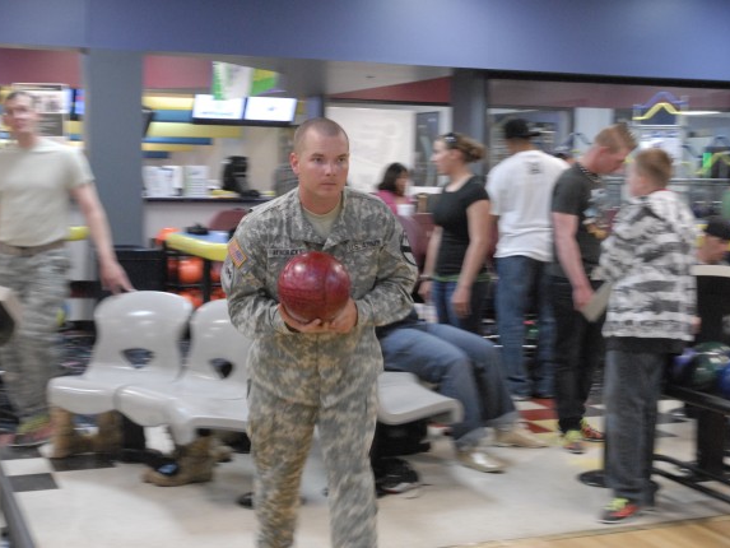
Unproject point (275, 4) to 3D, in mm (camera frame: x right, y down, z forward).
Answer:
(-709, -2142, 8258)

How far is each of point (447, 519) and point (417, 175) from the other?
951 centimetres

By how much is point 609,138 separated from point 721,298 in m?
0.89

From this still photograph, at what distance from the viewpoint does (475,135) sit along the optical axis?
9.01m

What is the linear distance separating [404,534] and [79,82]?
9.74 metres

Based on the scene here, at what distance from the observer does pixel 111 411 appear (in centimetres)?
458

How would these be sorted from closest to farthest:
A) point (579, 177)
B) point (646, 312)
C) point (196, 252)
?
point (646, 312) → point (579, 177) → point (196, 252)

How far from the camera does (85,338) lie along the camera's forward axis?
796 cm

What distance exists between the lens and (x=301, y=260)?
2674 millimetres

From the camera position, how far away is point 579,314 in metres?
4.82

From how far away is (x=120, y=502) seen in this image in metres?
4.12

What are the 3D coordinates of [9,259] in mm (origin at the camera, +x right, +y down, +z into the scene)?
(-1668, -69, 4889)

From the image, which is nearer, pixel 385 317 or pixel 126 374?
pixel 385 317

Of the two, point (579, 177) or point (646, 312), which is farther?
point (579, 177)

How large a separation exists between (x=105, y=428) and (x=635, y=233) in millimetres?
2547

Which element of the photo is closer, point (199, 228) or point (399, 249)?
point (399, 249)

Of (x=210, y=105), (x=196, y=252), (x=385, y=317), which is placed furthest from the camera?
(x=210, y=105)

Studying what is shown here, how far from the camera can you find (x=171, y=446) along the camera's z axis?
16.0 feet

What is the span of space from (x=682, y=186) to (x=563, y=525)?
6.70 metres

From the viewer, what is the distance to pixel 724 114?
1007cm

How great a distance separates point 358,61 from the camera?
852cm

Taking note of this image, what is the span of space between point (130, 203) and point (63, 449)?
357 centimetres

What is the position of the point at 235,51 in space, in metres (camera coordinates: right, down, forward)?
(-1.02, -1.75, 8.19)
